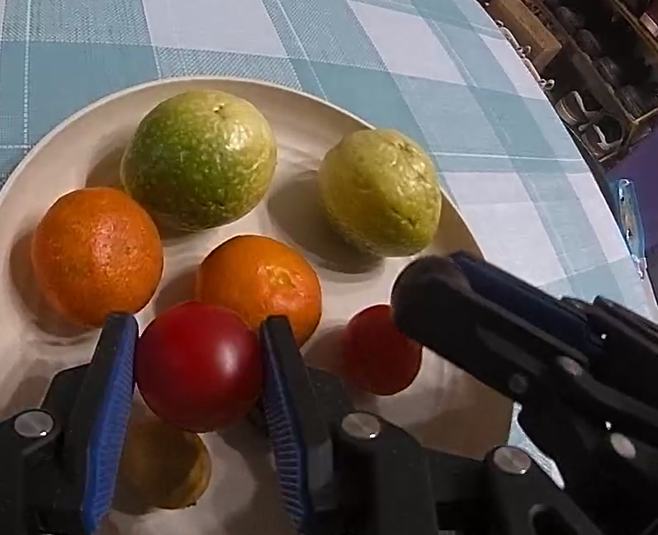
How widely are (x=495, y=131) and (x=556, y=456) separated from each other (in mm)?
312

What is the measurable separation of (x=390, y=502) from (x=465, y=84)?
1.224 feet

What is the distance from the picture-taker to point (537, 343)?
11.4 centimetres

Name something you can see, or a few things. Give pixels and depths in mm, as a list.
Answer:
- mottled green citrus [200, 158]: 166 mm
- yellow-green citrus [381, 191]: 203 mm
- cream plate [14, 224]: 149 mm
- smaller red tomato [381, 361]: 190 mm

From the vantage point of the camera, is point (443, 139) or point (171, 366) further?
point (443, 139)

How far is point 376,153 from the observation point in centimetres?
20.5

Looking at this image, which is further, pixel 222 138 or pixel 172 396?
pixel 222 138

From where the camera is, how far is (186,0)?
27.6 cm

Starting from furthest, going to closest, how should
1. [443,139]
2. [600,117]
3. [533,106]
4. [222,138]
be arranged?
1. [600,117]
2. [533,106]
3. [443,139]
4. [222,138]

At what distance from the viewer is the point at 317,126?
0.793 feet

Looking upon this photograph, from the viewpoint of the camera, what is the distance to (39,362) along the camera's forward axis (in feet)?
0.491

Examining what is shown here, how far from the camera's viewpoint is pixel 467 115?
1.181ft

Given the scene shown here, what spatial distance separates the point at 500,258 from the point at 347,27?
0.633ft

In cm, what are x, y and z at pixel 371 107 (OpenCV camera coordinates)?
(2.9, -9.8, 30.8)

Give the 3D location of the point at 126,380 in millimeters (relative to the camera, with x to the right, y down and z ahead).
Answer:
(-41, 24, 98)

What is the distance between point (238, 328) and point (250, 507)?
86 mm

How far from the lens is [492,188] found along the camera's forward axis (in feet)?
1.083

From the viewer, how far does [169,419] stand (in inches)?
4.29
